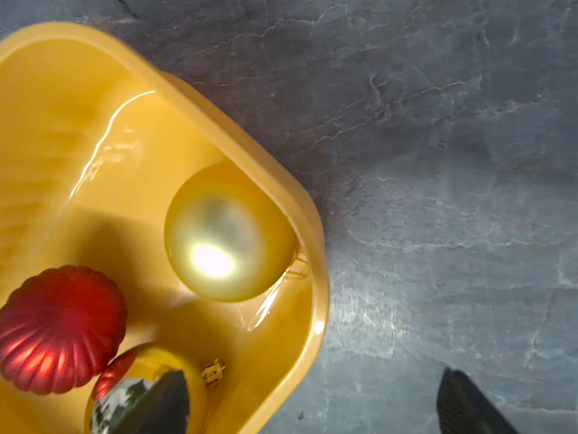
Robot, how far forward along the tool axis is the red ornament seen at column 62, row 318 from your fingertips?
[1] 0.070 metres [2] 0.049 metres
1
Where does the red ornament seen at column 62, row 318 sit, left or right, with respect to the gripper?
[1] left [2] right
1
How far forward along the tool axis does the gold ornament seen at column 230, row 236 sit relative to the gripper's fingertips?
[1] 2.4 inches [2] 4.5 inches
1
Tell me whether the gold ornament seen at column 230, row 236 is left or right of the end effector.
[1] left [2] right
1
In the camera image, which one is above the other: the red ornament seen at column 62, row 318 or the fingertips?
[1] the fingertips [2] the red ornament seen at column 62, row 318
2
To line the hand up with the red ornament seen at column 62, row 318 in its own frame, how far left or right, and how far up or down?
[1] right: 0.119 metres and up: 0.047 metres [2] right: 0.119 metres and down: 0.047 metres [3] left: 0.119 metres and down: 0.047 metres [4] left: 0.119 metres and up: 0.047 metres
3
